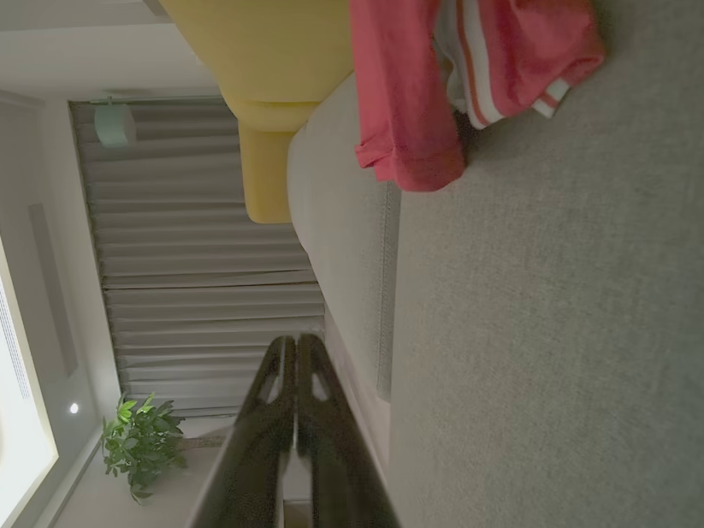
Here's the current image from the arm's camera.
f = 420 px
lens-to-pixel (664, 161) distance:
14 centimeters
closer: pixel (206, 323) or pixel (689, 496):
pixel (689, 496)
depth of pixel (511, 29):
18 centimeters
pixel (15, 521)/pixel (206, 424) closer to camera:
pixel (15, 521)
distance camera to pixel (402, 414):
36 centimeters
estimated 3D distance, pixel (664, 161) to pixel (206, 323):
398 centimeters
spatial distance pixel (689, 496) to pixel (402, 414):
26 centimeters
